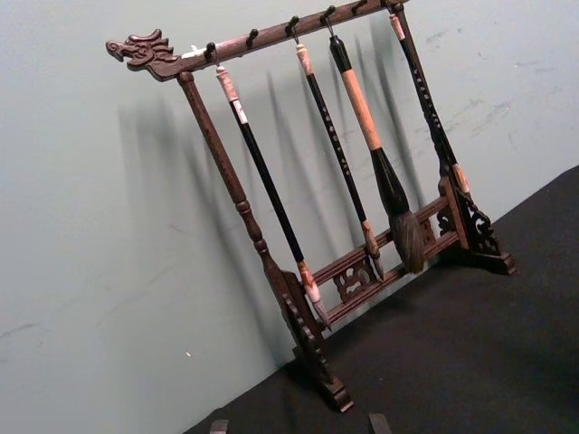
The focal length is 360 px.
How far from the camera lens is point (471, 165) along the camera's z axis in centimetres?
46.8

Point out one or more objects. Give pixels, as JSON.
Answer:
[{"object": "brush rack", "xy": [298, 299]}]

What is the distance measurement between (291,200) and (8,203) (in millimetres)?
261

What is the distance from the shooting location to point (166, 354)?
378 mm

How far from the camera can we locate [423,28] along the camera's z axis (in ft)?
1.328

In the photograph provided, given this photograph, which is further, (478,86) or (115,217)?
(478,86)

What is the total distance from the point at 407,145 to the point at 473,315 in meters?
0.203

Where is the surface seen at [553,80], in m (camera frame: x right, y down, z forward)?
(0.370, -0.186, 0.499)

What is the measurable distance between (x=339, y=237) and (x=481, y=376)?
0.193m

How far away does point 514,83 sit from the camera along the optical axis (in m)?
0.471

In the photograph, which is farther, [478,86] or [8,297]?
[478,86]

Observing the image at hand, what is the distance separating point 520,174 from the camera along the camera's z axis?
1.643 feet

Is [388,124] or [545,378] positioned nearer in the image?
[545,378]

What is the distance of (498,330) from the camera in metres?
0.323

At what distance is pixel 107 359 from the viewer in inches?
14.21

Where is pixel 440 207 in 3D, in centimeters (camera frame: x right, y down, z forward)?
(15.8, -0.4, 37.8)

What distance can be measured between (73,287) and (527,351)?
41.2cm

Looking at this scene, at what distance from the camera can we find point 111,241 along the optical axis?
34.3 centimetres
